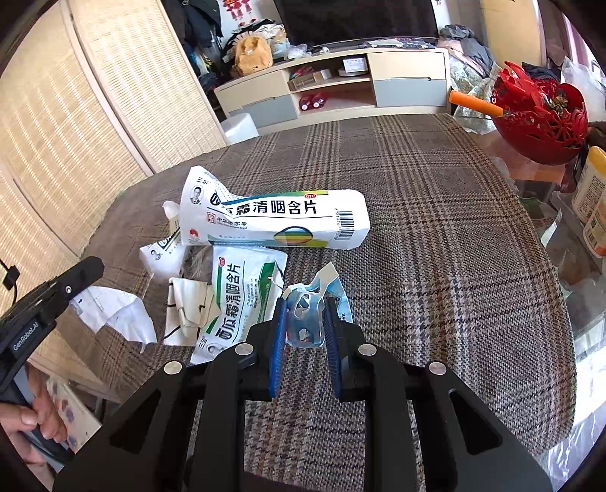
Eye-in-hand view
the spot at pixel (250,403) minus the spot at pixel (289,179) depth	-17.0 cm
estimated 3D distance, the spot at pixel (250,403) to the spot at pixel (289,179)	27.9 cm
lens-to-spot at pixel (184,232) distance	18.5 cm
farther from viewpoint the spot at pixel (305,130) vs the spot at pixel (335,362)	The spot at pixel (305,130)
